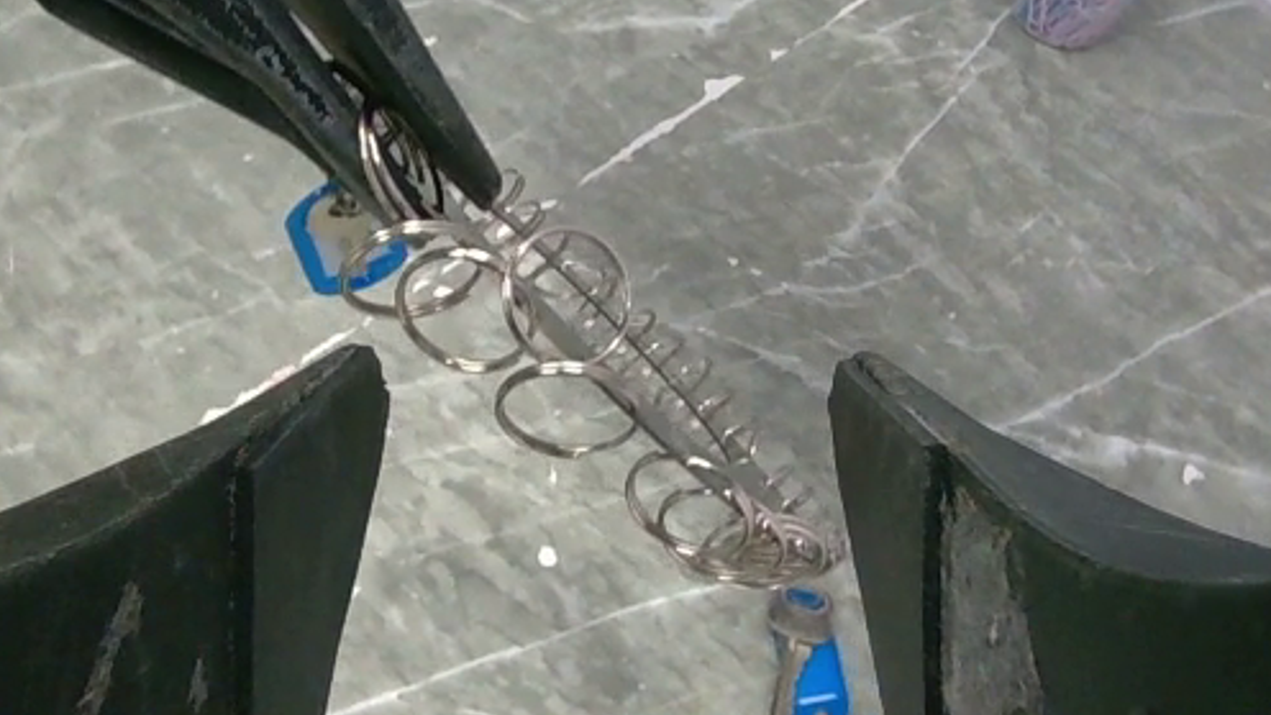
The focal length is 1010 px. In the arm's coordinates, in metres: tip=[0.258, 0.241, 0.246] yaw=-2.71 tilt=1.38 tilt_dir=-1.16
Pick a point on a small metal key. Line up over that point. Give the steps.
Small metal key: pixel (800, 616)
Where the gripper would land: (561, 611)
Error right in the picture ≈ 0.087 m
Error up in the picture ≈ 0.000 m
Picture right, in the arm's axes = (cos(yaw), sin(yaw)) = (cos(-2.71), sin(-2.71)) = (-0.908, -0.418)
Picture up, in the arm's axes = (-sin(yaw), cos(yaw)) = (0.418, -0.908)
Move = error right × picture right + error up × picture up = 0.087 × (-0.908, -0.418) + 0.000 × (0.418, -0.908) = (-0.079, -0.036) m
Target = tip + move = (0.258, 0.241) + (-0.079, -0.036) = (0.179, 0.205) m
Distance to move = √((-0.079)² + (-0.036)²) = 0.087 m
Lined up before the move (within 0.02 m)? 0.087 ≥ 0.02, so no
